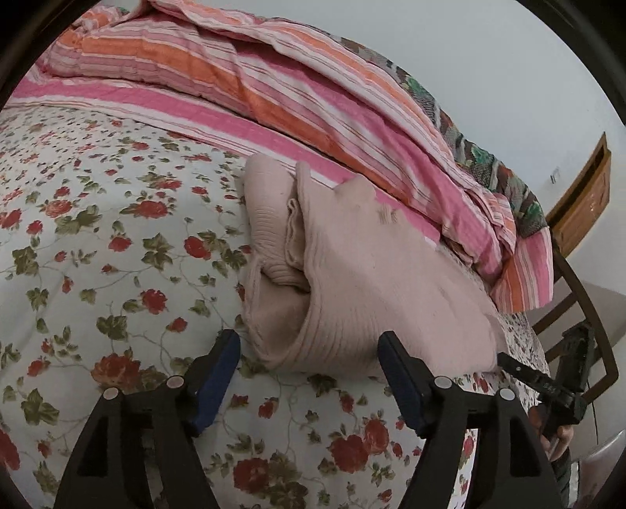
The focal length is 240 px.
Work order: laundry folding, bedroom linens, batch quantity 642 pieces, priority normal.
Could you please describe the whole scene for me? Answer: A folded pale pink ribbed garment lies on a bed covered with a white sheet printed with red flowers and green leaves. Behind it is a bunched-up pink and orange striped cover, with a patterned green fabric beyond. Black gripper fingers reach in from the bottom edge, and a hand holding a black device, a wooden chair and a pale wall are visible to the right.
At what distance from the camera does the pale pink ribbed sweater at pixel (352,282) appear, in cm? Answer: 14.6
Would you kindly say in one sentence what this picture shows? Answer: A gripper's black fingers are positioned in front of a folded pink knitted garment on a bed with floral and striped bedding.
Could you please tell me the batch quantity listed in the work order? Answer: 642 pieces
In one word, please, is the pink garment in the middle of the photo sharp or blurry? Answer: Sharp
